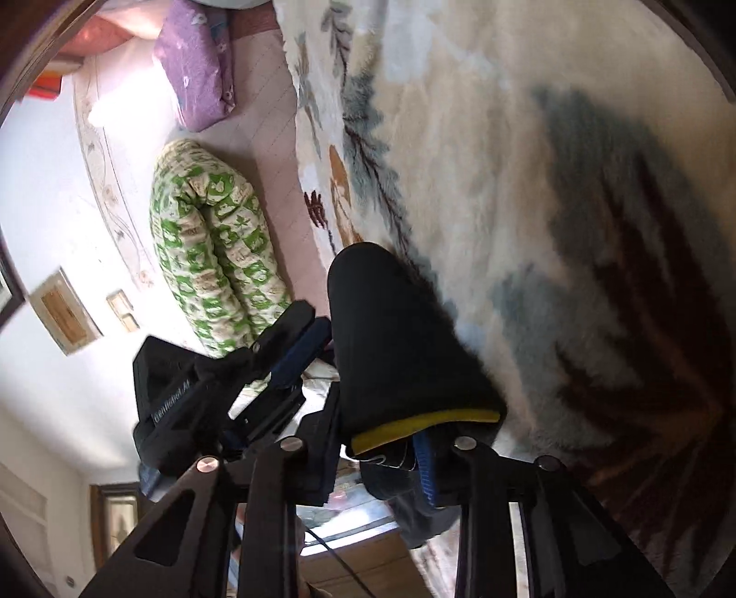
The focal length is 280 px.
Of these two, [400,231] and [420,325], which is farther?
[400,231]

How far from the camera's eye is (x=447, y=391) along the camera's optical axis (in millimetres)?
95

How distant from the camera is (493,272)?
0.084m

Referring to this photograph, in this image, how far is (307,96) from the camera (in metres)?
0.253

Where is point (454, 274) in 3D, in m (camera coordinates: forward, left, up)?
(0.109, -0.031, 0.017)

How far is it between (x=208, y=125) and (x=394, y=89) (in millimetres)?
430

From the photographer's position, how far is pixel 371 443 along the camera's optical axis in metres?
0.092

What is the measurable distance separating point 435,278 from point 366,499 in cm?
137.4

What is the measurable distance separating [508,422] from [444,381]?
0.113 ft

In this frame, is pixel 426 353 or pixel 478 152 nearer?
pixel 478 152

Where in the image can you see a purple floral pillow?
[197, 65]

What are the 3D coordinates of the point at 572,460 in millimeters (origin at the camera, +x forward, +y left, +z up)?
(64, -61, -44)

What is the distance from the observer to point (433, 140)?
0.278 ft

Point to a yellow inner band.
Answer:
[424,419]

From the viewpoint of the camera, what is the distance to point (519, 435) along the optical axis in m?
0.093

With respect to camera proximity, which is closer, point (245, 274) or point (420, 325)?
point (420, 325)

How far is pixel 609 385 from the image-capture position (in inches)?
1.89

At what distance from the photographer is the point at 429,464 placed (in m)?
0.077

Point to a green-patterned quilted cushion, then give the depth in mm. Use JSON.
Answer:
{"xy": [211, 248], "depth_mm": 371}

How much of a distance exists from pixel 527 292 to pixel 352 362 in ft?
0.236
